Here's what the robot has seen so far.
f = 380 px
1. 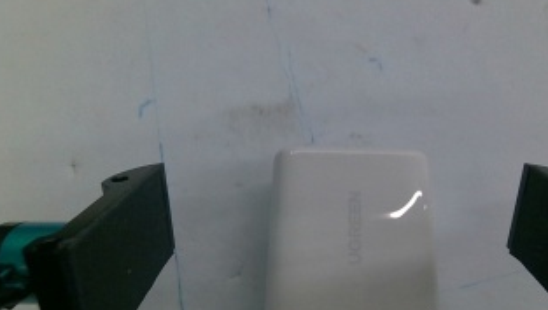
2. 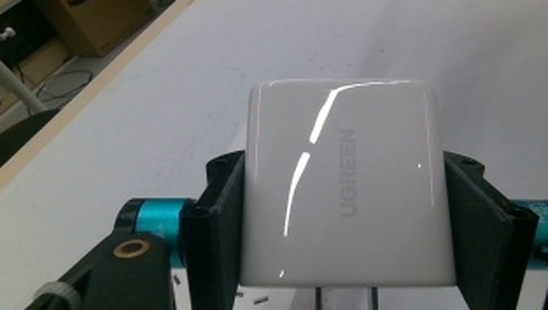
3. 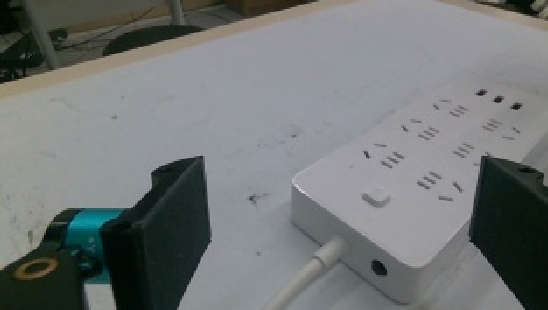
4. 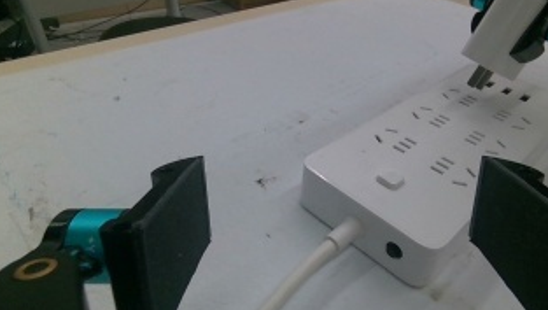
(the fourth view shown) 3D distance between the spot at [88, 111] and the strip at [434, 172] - 253 mm
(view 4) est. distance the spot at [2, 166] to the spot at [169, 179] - 215 mm
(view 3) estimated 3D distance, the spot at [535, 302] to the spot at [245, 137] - 240 mm
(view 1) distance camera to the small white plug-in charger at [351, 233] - 102 mm
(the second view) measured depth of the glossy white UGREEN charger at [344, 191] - 85 mm
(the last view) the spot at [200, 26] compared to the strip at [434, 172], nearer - the strip at [434, 172]
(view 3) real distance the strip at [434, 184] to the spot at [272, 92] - 191 mm
